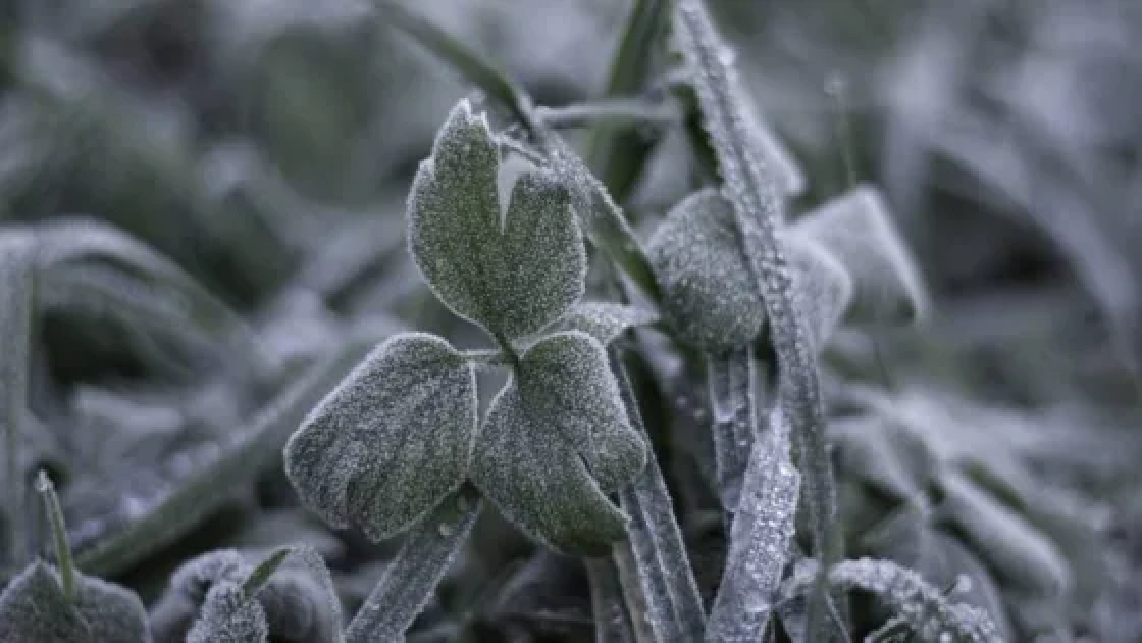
Can I get the width of the plant stem at pixel (733, 421), in mm? Leave out the unit.
=> 4
From the camera, how far is the plant stem at pixel (733, 421), in mm? Leave out the unit.
=> 210
